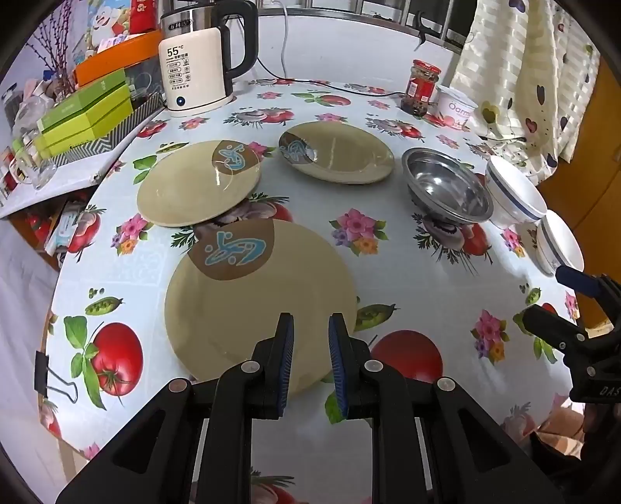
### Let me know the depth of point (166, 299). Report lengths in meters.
I'd say 0.163 meters.

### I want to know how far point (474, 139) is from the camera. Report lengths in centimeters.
About 42.7 centimeters.

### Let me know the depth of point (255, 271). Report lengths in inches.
Somewhere near 7.6 inches.

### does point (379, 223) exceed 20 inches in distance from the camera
No

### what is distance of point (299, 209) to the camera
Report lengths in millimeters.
Looks like 237 millimeters.

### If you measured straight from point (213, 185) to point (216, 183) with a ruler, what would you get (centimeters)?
Somewhere around 0.5 centimeters.

